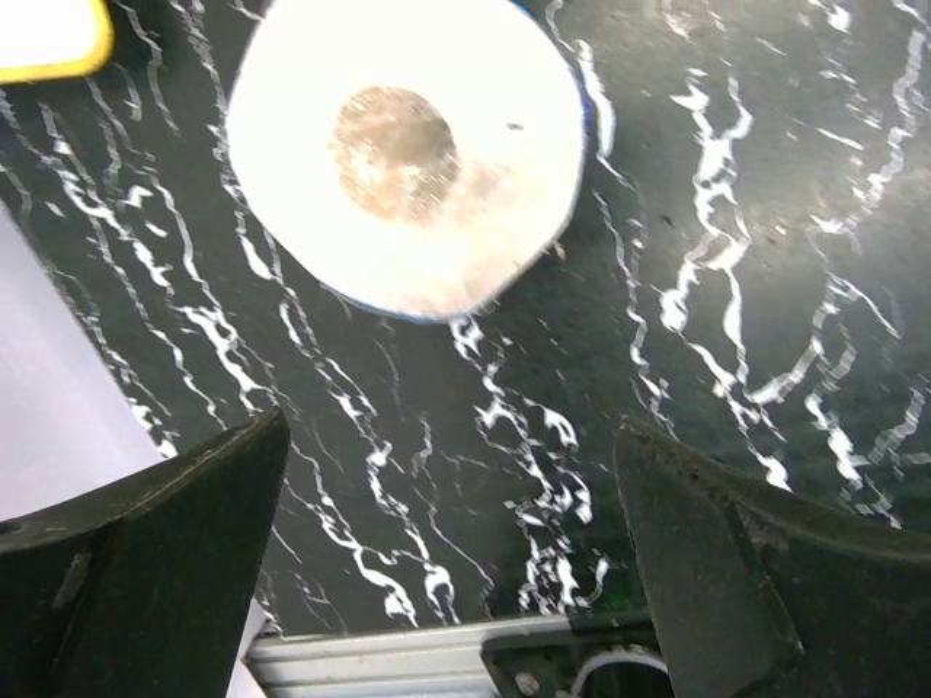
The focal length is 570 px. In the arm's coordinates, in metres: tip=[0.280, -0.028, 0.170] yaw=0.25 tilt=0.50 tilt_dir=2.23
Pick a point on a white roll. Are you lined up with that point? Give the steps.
White roll: at (405, 134)
Where the gripper would land: (520, 268)
Offset right in the image ≈ -0.023 m
Offset up in the image ≈ 0.069 m
Image right, in the arm's axes = (cos(yaw), sin(yaw)) = (cos(0.25), sin(0.25)) = (0.969, 0.247)
Image up, in the arm's axes = (-sin(yaw), cos(yaw)) = (-0.247, 0.969)
Move = offset right × image right + offset up × image up = -0.023 × (0.969, 0.247) + 0.069 × (-0.247, 0.969) = (-0.039, 0.061) m
Target = tip + move = (0.280, -0.028) + (-0.039, 0.061) = (0.241, 0.033) m
Distance to move = √((-0.039)² + 0.061²) = 0.072 m
Lined up (within 0.02 m)? 0.072 ≥ 0.02, so no
